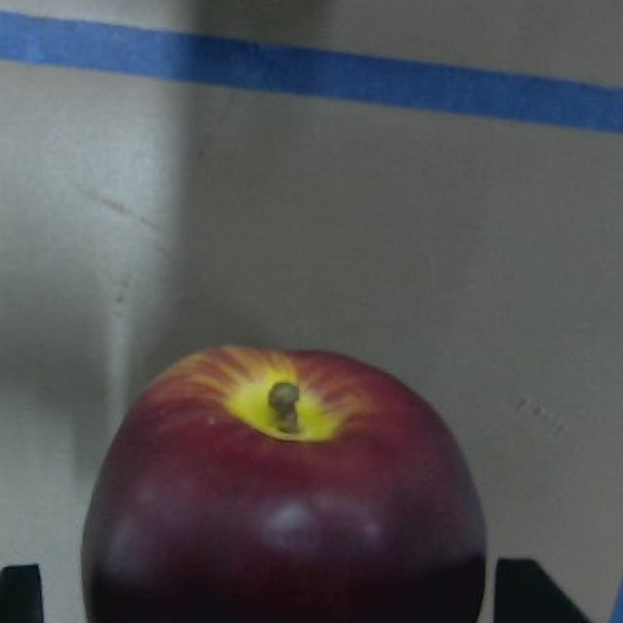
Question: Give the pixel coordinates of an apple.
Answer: <282, 534>

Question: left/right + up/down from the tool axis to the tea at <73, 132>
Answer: No tea in this image

